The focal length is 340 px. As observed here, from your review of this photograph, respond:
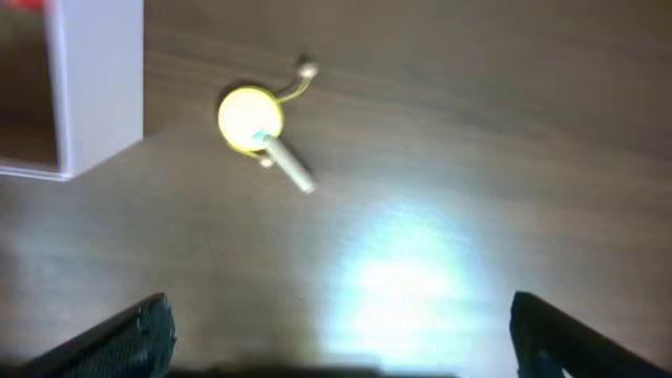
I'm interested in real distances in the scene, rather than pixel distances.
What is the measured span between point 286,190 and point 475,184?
0.187 meters

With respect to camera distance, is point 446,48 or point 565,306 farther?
point 565,306

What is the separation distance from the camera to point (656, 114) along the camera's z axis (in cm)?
33.6

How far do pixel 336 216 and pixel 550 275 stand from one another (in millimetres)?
267

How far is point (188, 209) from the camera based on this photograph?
31.3 cm

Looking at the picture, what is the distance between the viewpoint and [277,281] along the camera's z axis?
1.153 feet

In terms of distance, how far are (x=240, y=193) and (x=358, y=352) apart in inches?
9.29

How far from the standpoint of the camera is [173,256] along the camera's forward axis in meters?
0.328

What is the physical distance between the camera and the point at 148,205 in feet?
1.008

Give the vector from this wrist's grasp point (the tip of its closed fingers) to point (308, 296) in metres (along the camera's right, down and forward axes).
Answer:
(-0.026, 0.081, 0.267)

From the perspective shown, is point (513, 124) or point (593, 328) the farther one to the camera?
point (593, 328)

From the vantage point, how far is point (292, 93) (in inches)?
11.35

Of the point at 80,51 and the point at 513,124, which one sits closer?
the point at 80,51

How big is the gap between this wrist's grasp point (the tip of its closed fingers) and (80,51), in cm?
19.7

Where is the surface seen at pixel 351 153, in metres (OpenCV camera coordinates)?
(0.017, -0.031, 0.313)

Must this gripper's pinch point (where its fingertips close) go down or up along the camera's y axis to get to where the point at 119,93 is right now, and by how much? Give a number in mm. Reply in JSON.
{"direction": "up", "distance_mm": 100}

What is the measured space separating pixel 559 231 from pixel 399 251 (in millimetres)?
181

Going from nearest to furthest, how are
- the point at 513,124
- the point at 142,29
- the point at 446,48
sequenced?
1. the point at 142,29
2. the point at 446,48
3. the point at 513,124

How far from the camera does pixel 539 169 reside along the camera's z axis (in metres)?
0.342

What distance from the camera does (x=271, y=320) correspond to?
0.368m

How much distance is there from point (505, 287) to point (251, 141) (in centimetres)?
32.6

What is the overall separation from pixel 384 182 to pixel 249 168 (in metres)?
0.127

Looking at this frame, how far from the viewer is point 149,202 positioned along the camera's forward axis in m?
0.306

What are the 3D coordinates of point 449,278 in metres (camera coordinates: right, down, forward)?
(0.129, 0.101, 0.376)

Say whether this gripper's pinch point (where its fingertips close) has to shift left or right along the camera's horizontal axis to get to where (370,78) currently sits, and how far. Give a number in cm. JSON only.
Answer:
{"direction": "right", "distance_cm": 3.2}

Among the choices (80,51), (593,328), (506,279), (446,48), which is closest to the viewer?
(80,51)

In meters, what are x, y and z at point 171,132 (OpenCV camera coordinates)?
(-0.137, -0.047, 0.288)
